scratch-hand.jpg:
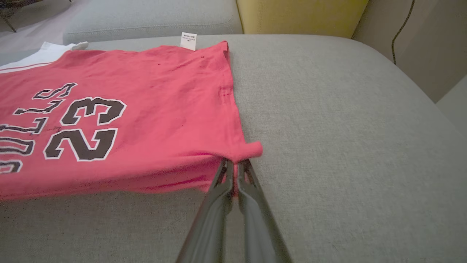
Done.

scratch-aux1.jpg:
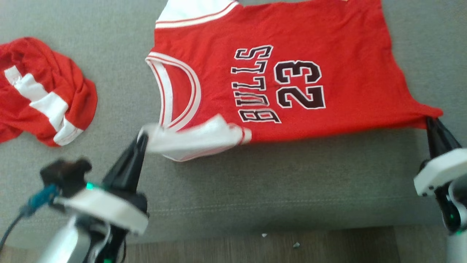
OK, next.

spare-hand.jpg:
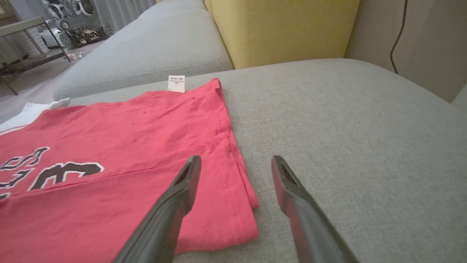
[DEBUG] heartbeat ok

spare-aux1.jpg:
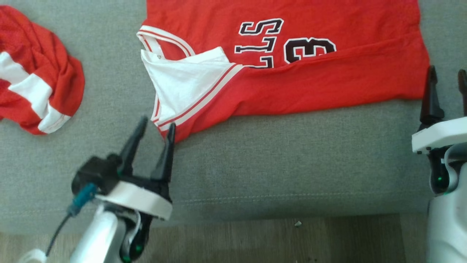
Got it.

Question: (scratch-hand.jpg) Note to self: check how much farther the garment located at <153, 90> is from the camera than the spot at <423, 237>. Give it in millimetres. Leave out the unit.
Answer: 85

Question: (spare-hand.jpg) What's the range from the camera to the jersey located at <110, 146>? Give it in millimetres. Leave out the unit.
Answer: 207

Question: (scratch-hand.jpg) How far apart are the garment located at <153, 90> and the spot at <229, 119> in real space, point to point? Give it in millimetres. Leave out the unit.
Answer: 119

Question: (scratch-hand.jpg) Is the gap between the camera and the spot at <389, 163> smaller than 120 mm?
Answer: No

